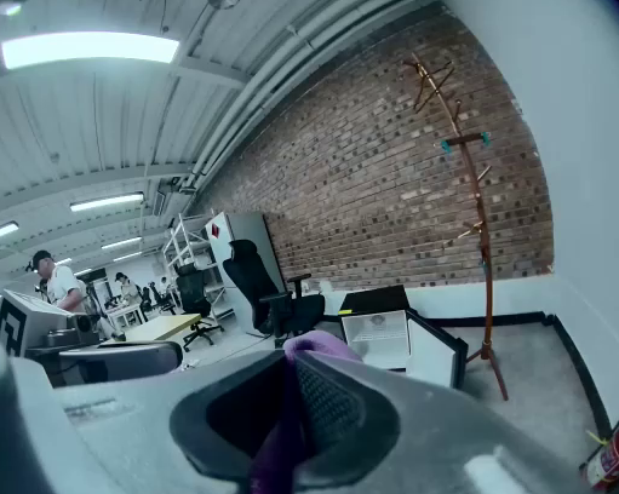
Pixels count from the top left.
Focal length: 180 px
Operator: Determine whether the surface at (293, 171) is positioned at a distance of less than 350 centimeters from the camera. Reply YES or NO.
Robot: YES
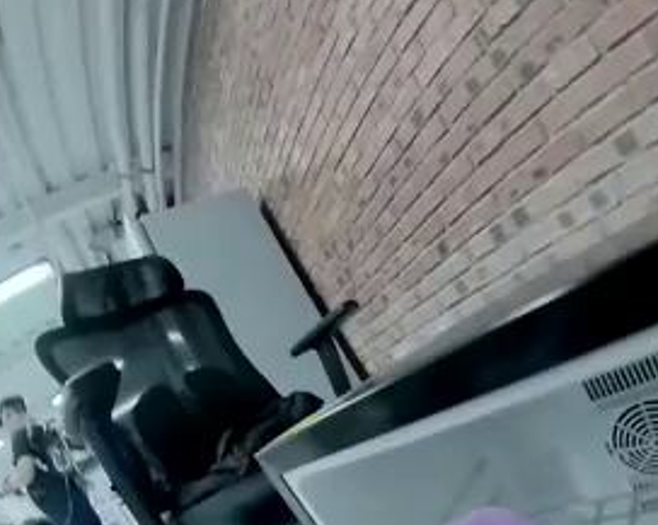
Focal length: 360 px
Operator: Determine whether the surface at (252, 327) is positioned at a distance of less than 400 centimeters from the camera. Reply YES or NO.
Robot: YES
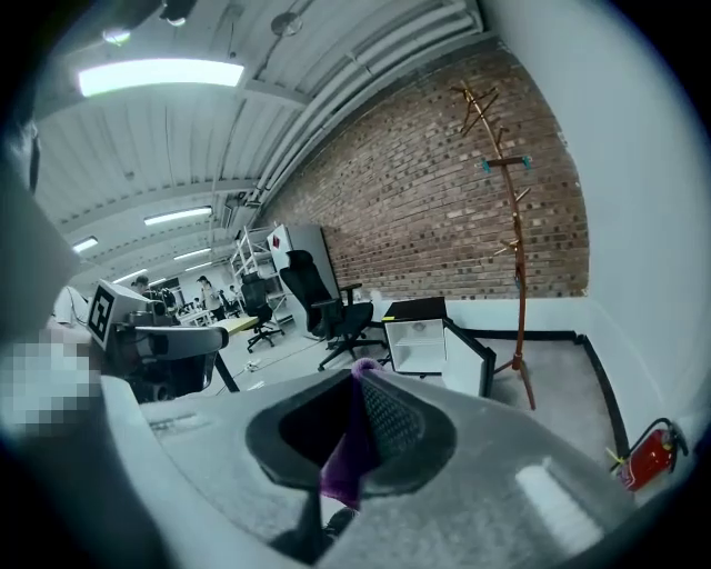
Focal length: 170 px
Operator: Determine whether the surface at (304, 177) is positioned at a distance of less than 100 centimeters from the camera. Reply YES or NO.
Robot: NO
